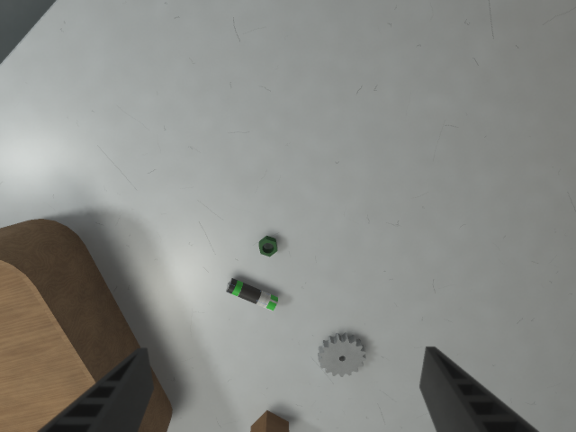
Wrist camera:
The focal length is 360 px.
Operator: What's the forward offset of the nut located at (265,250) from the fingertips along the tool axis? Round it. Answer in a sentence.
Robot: Moving straight along its axis, the tool tip reaches the level of the nut located at (265,250) after 0.23 meters.
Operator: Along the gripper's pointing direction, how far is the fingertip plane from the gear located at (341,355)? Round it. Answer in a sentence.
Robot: For the fingertips to be even with the gear located at (341,355), the arm must advance 0.22 meters.
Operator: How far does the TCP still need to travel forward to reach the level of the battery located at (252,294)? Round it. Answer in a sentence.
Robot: The gripper's remaining advance to be level with the battery located at (252,294) is 0.22 meters.
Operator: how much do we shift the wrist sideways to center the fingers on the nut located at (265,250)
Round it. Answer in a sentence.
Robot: The left-right offset of the nut located at (265,250) with respect to the end effector is 0.02 meters left.
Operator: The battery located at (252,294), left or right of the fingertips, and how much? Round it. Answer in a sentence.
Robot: Relative to the jaws, the side-to-side position of the battery located at (252,294) is 0.03 meters left.
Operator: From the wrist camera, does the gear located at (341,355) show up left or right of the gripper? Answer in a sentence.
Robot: To line up with the gear located at (341,355), the gripper must shift right.
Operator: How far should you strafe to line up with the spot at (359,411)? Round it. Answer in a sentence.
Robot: Centering the tool tip on the spot at (359,411) calls for a sideways translation of 0.09 meters right.
